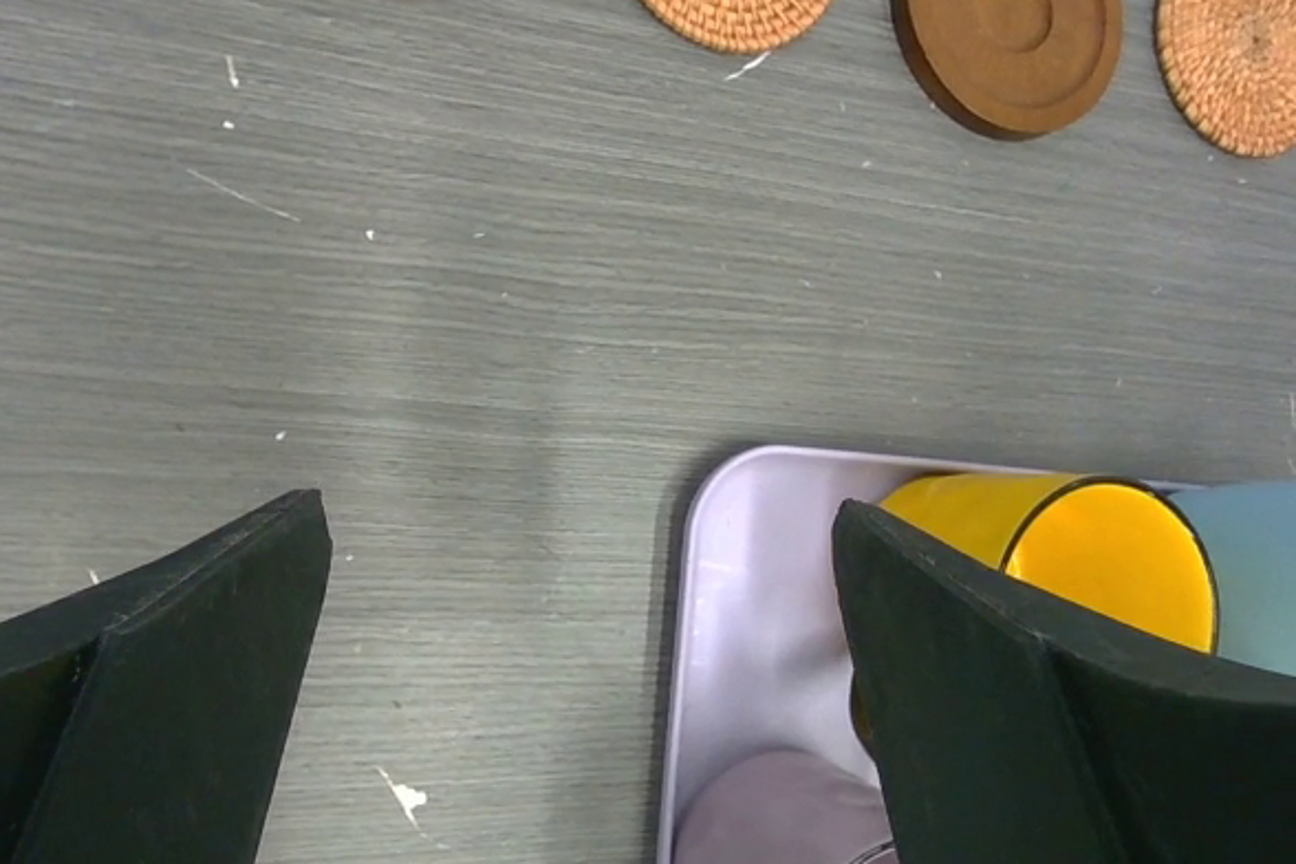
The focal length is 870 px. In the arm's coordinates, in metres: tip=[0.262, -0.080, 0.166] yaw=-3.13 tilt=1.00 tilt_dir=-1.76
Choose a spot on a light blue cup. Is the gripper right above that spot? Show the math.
Light blue cup: at (1244, 523)
Going straight down, the gripper lands at: (452, 502)
Offset right in the picture ~ 0.292 m
Offset up in the picture ~ -0.006 m
Picture right, in the arm's axes = (cos(yaw), sin(yaw)) = (cos(-3.13), sin(-3.13)) = (-1.000, -0.012)
Picture up, in the arm's axes = (-sin(yaw), cos(yaw)) = (0.012, -1.000)
Move = offset right * picture right + offset up * picture up = 0.292 * (-1.000, -0.012) + (-0.006) * (0.012, -1.000) = (-0.292, 0.002) m
Goal = tip + move = (0.262, -0.080) + (-0.292, 0.002) = (-0.030, -0.078) m
Distance to move = sqrt((-0.292)**2 + 0.002**2) = 0.292 m
Lined up (within 0.02 m)? 0.292 >= 0.02, so no
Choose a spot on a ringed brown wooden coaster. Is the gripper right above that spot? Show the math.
Ringed brown wooden coaster: at (1010, 9)
Going straight down, the gripper lands at: (452, 502)
Offset right in the picture ~ 0.225 m
Offset up in the picture ~ 0.206 m
Picture right, in the arm's axes = (cos(yaw), sin(yaw)) = (cos(-3.13), sin(-3.13)) = (-1.000, -0.012)
Picture up, in the arm's axes = (-sin(yaw), cos(yaw)) = (0.012, -1.000)
Move = offset right * picture right + offset up * picture up = 0.225 * (-1.000, -0.012) + 0.206 * (0.012, -1.000) = (-0.223, -0.209) m
Goal = tip + move = (0.262, -0.080) + (-0.223, -0.209) = (0.039, -0.289) m
Distance to move = sqrt((-0.223)**2 + (-0.209)**2) = 0.306 m
Lined up (within 0.02 m)? 0.306 >= 0.02, so no
